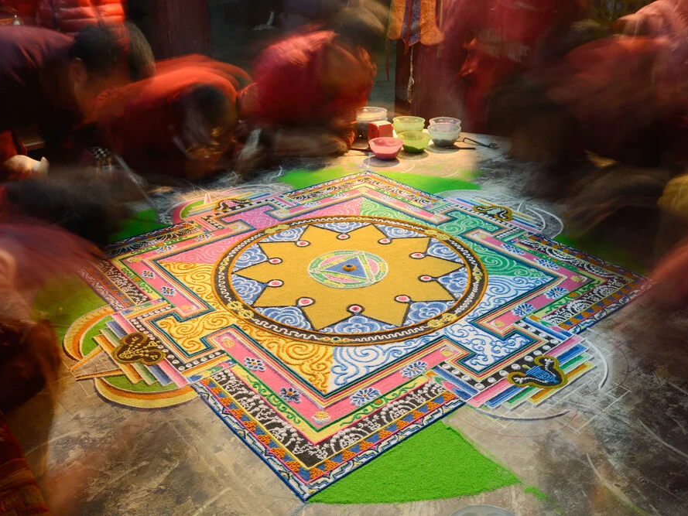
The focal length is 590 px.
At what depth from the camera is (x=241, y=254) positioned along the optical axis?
3.34 m

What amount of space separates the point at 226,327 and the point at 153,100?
2.23 m

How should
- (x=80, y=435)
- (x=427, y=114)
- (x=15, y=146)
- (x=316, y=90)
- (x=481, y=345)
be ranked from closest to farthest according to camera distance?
1. (x=80, y=435)
2. (x=481, y=345)
3. (x=15, y=146)
4. (x=316, y=90)
5. (x=427, y=114)

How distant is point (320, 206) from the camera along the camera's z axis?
395 centimetres

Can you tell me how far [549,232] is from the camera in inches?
142

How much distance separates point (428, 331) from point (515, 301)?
1.73 ft

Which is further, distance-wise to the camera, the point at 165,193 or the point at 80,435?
the point at 165,193

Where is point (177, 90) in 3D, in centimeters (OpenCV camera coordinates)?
(-121, -122, 428)

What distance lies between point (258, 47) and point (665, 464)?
294 inches

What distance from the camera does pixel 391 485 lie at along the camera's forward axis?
6.14 ft

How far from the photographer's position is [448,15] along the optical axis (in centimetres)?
526

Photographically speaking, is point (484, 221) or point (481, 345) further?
point (484, 221)

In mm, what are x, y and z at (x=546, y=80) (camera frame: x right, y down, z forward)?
(1579, -1386, 4604)

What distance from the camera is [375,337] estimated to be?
261 centimetres

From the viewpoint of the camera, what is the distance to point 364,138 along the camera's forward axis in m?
5.34

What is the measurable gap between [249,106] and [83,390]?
3045 millimetres

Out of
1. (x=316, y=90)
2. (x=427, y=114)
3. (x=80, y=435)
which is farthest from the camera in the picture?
(x=427, y=114)

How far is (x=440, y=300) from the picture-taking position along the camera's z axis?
289cm

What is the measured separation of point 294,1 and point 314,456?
682 cm

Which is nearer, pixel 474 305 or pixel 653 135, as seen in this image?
pixel 474 305

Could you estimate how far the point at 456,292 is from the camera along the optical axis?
2.96 meters

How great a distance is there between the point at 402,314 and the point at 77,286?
1.66m

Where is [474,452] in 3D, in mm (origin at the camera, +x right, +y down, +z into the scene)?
(439, 658, 1992)
